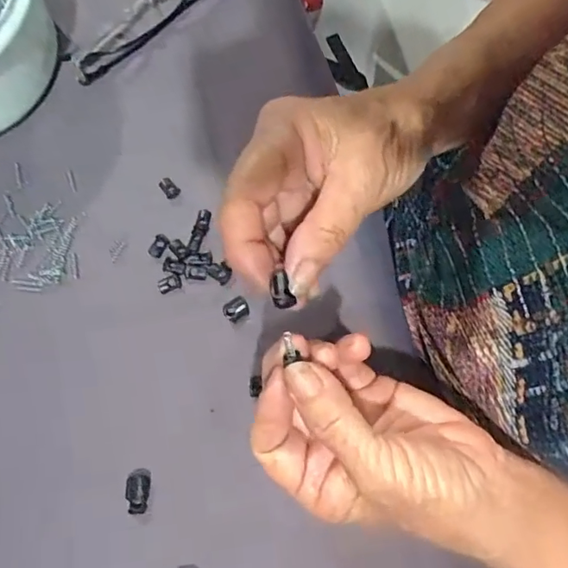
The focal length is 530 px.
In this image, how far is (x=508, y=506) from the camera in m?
0.222

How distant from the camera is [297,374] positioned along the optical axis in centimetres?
22.0

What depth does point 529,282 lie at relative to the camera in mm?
266

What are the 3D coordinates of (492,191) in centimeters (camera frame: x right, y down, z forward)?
(10.9, -4.8, 27.6)

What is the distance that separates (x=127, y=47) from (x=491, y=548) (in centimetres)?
37.5

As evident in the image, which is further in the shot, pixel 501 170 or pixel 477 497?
pixel 501 170

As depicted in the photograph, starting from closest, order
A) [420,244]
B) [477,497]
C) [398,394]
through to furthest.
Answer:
[477,497] → [398,394] → [420,244]

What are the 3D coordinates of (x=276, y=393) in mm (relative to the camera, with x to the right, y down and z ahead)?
(-3, 47, 226)

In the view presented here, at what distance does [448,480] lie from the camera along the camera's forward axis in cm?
21.4

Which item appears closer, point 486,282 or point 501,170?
point 501,170

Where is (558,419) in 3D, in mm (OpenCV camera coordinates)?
(120, 59, 230)

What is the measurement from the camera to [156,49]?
1.258ft

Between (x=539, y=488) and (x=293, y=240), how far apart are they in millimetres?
152

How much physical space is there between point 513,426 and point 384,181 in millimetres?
136

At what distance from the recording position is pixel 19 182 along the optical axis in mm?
353

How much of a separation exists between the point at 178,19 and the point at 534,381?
0.330 meters

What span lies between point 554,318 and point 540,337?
0.45 inches

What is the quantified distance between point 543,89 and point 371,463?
18.6cm

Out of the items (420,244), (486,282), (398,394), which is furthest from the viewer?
(420,244)

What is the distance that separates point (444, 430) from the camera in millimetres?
245

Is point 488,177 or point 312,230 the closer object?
point 312,230

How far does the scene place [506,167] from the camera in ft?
0.850

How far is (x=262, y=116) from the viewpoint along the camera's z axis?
0.740 feet
